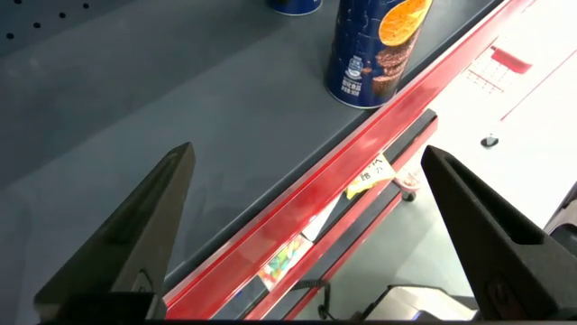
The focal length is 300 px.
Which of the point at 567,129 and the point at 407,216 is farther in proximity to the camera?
the point at 567,129

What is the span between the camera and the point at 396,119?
0.286 m

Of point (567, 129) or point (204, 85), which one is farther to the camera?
point (567, 129)

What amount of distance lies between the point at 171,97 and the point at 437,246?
121.5 centimetres

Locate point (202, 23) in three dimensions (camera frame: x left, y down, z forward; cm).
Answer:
(9.6, -16.3, 33.4)

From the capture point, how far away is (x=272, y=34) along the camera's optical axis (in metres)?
0.323

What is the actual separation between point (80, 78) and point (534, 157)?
1772 mm

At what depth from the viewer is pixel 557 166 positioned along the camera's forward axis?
1.363 m

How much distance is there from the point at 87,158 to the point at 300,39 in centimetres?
23.7

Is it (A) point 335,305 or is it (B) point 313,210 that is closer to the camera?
(B) point 313,210

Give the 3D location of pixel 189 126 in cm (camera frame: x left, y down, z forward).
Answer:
(8.5, -3.5, 25.8)

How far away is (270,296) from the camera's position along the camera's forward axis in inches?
23.57

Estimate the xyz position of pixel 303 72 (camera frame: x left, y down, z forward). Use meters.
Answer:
(-0.017, -0.094, 0.293)

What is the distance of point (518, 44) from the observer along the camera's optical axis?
665mm

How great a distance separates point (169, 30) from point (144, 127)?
0.138 metres

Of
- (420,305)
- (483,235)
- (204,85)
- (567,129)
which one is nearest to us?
(483,235)

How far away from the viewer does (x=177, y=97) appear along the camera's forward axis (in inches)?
10.86

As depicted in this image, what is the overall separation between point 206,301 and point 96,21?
333mm

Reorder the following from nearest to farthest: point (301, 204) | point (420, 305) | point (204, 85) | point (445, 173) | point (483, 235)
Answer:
point (483, 235) → point (445, 173) → point (301, 204) → point (204, 85) → point (420, 305)

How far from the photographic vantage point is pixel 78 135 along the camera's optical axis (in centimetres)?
25.3

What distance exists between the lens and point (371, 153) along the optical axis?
279mm

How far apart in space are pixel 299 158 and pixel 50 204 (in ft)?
0.632

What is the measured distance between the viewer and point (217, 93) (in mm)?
279
